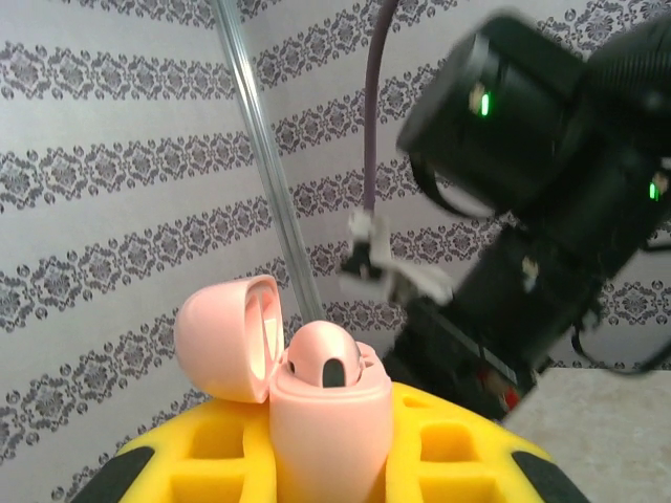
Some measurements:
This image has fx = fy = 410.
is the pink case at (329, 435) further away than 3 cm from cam Yep
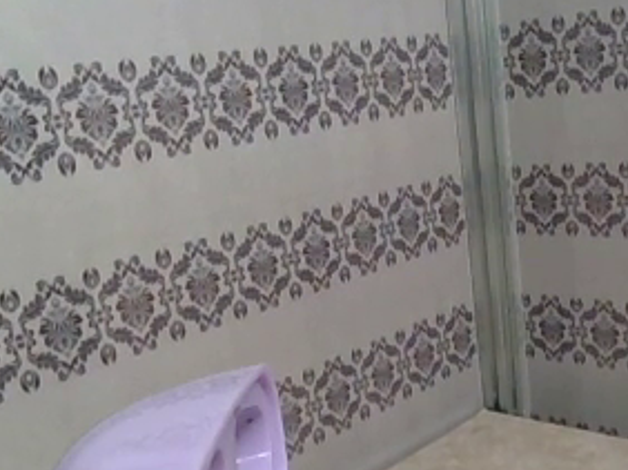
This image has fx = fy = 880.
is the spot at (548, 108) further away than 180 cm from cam Nope
